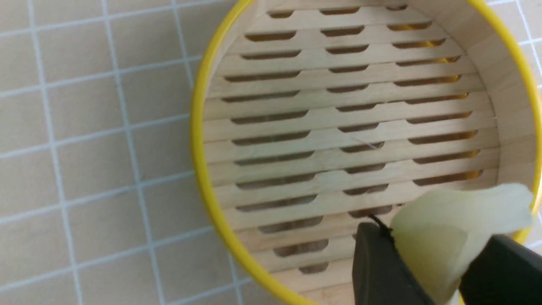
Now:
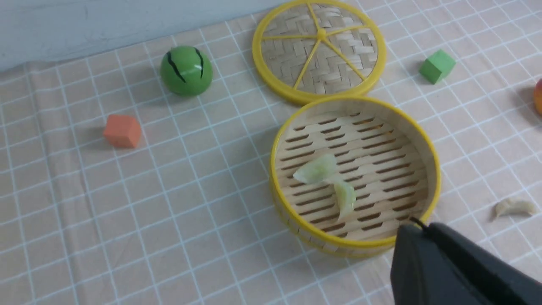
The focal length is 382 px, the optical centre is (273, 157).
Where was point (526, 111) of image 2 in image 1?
out of view
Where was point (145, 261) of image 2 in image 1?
out of view
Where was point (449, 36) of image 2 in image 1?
out of view
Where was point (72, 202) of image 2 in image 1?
out of view
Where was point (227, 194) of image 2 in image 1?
[103, 126]
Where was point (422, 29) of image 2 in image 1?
out of view
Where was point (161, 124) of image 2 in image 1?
out of view
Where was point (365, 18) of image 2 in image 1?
out of view
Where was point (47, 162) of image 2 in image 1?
out of view
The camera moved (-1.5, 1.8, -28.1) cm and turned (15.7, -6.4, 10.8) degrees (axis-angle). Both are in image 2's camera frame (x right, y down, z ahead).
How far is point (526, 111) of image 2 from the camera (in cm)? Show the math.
Same point in image 1: out of view, so can't triangulate
Depth ~ 64.2 cm
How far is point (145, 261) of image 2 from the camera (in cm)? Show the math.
Same point in image 1: out of view, so can't triangulate
Depth ~ 50.1 cm
